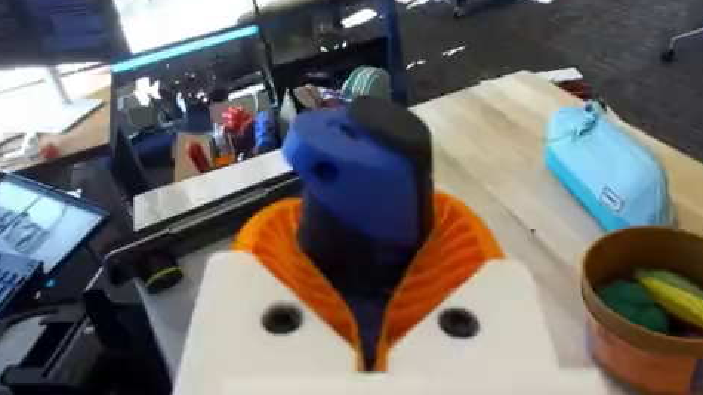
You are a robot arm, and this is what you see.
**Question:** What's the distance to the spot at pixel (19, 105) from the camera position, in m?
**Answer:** around 1.622 m

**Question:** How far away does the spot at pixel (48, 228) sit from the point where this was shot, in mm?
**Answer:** around 860 mm

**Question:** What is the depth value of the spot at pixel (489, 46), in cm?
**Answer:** around 290.9 cm

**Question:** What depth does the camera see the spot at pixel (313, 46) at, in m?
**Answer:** around 2.352 m

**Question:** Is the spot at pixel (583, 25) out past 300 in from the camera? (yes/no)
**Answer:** no

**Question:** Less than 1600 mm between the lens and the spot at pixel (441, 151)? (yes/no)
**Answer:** yes

